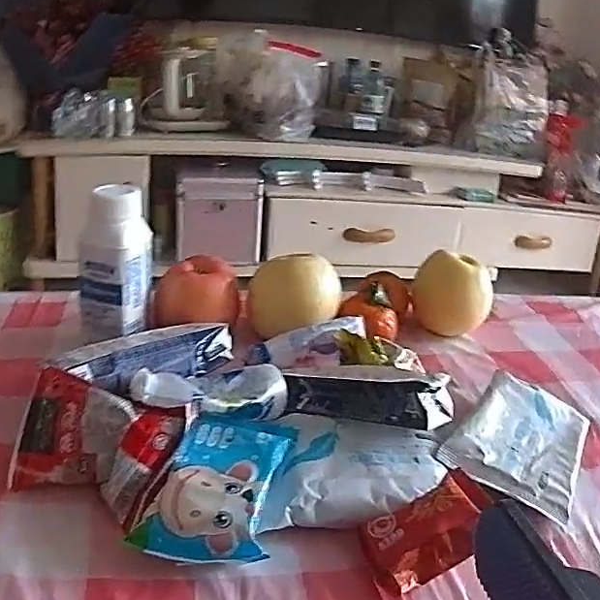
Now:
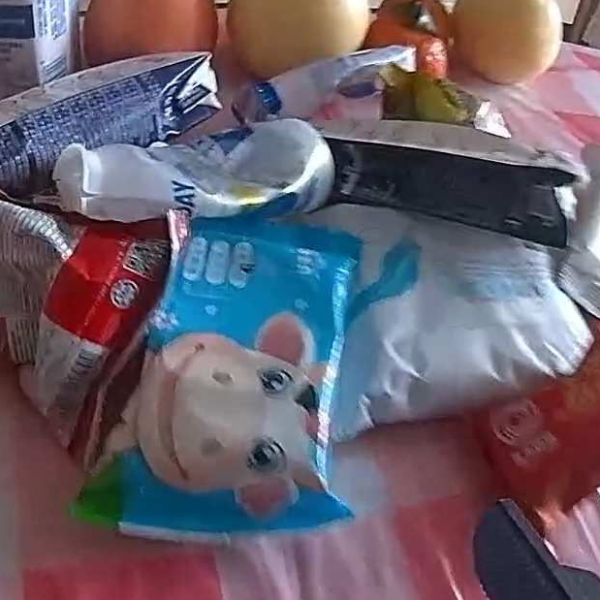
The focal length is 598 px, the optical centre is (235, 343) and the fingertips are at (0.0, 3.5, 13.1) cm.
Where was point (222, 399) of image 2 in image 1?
[204, 493]
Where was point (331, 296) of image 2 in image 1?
[272, 454]
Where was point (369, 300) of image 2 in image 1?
[298, 460]
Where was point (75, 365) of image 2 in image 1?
[132, 477]
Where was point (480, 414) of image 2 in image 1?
[361, 524]
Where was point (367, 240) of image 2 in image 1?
[303, 431]
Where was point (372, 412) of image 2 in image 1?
[292, 517]
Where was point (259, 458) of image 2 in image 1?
[219, 520]
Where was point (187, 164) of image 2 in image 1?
[204, 386]
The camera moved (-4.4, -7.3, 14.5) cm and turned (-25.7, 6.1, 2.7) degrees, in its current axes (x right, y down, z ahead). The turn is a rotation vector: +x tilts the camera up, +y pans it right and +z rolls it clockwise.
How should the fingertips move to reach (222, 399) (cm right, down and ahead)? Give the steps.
In image 1: (204, 493)
Lens distortion: small
With the camera's turn undone = (204, 493) rotated by (25.7, -6.1, -2.7) degrees = (140, 223)
Shift in y = 223 - 399 = -176 px
Pixels from centre = 223 - 343 = -120 px
Depth = (focal length × move down - pixels from centre × move ahead) / shift = (598 × (-7.3) - (-120) × 14.5) / (-176) = (-4365.4 - (-1740)) / (-176) = -2625.4 / (-176) = 14.9 cm
Right of the camera = (x - centre x) × depth / focal length = (222 - 235) × 14.9 / 598 = -0.3 cm
Down from the camera = (y - centre y) × depth / focal length = (399 - 343) × 14.9 / 598 = 1.4 cm
Offset = (right, down, depth) - fingertips = (-0.3, 1.4, 14.9) - (0.0, 3.5, 13.1) = (-0.3, -2.1, 1.8) cm
Is that point where the fingertips would close? no
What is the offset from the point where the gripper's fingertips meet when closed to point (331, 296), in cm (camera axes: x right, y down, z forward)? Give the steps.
In image 1: (272, 454)
Lens distortion: small
With the camera's turn undone = (272, 454) rotated by (25.7, -6.1, -2.7) degrees = (206, 180)
Shift in x = 206 - 331 = -125 px
Pixels from centre = 206 - 235 = -29 px
Depth = (focal length × move right - pixels from centre × move ahead) / shift = (598 × (-4.4) - (-29) × 14.5) / (-125) = (-2631.2 - (-420.5)) / (-125) = -2210.7 / (-125) = 17.7 cm
Right of the camera = (x - centre x) × depth / focal length = (331 - 235) × 17.7 / 598 = 2.8 cm
Down from the camera = (y - centre y) × depth / focal length = (296 - 343) × 17.7 / 598 = -1.4 cm
Offset = (right, down, depth) - fingertips = (2.8, -1.4, 17.7) - (0.0, 3.5, 13.1) = (2.8, -4.9, 4.6) cm
Is that point where the fingertips would close? no
